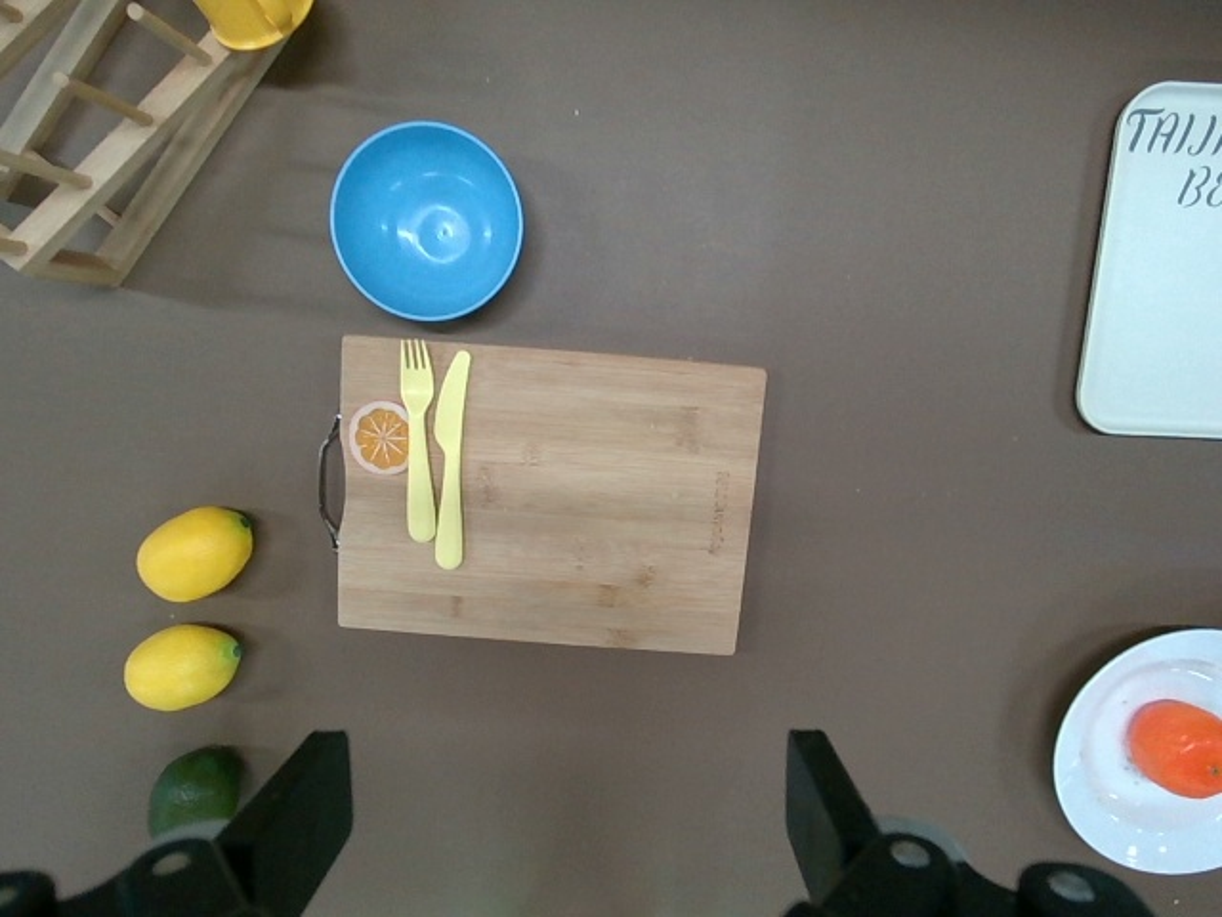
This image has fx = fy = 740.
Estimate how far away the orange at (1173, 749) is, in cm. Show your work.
Real size ~ 7.4 cm
Endpoints: (1173, 700), (1173, 791)
Size in pixels = 791 - 700 = 91 px
Distance from the camera = focal length * real size / size in pixels = 740 * 7.4 / 91 = 60.2 cm
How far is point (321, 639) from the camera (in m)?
0.614
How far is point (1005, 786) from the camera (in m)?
0.652
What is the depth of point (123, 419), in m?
0.583
